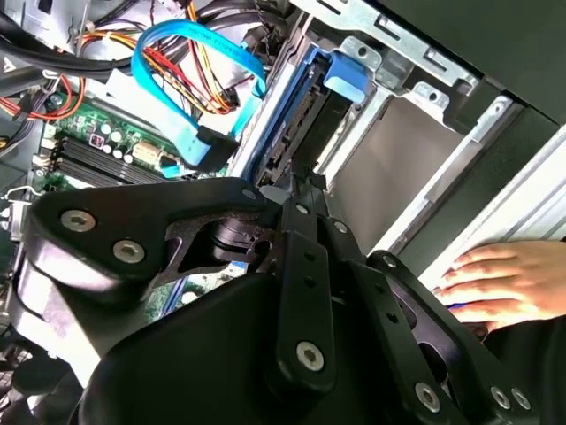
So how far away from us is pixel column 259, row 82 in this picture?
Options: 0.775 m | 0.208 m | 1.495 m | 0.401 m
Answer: 0.208 m
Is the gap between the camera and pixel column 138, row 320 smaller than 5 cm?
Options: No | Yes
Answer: No
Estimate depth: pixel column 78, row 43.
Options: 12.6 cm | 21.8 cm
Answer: 21.8 cm
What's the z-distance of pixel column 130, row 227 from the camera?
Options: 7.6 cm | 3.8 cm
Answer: 7.6 cm
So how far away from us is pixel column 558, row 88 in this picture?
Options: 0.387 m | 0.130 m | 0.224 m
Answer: 0.130 m
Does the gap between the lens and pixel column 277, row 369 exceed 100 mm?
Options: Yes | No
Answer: No
